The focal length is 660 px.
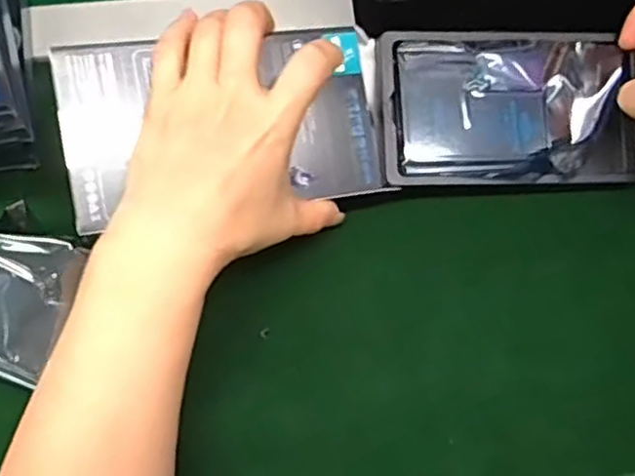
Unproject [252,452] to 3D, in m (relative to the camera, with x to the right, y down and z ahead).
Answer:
(-0.035, 0.115, 0.355)

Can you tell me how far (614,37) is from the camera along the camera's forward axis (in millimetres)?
404

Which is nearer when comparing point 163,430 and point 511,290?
point 163,430

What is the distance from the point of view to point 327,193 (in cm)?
37.1

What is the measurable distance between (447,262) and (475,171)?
0.186ft

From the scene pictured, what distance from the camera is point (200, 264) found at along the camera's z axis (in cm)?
29.6

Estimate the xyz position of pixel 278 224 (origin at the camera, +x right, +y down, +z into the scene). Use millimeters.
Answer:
(-20, -7, 333)

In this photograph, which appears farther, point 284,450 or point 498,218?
point 498,218

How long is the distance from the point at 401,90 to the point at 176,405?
0.219 m

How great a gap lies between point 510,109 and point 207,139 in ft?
0.632

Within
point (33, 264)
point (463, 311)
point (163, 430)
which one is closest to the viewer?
point (163, 430)

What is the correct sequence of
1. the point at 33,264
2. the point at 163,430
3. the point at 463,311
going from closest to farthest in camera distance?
the point at 163,430
the point at 33,264
the point at 463,311

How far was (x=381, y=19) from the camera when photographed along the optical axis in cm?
43.5

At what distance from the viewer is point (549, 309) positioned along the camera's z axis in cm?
39.2

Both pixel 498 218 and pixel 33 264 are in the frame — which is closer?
pixel 33 264

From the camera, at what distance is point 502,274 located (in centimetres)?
39.6

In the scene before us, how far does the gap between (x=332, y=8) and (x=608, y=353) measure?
11.03 inches

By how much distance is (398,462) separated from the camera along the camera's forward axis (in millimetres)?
355

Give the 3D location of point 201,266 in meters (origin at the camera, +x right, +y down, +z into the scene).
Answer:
(-0.052, 0.013, 0.297)

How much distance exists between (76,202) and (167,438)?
0.410 ft

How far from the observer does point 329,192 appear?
37.1cm

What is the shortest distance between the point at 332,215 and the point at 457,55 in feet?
0.411

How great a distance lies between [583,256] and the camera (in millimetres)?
400
